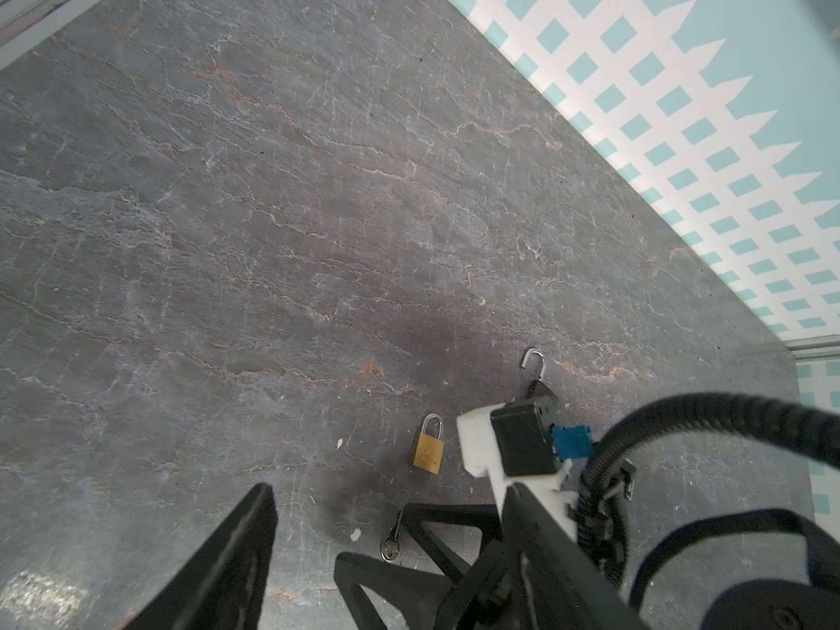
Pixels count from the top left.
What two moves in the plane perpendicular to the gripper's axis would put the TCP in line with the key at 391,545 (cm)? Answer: 0.5 centimetres right, then 17.9 centimetres down.
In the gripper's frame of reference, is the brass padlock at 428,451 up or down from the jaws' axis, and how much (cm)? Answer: 13.8 centimetres down.
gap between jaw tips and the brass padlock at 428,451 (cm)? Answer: 20.2 centimetres.
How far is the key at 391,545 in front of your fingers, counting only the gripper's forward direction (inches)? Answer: 3.8 inches.
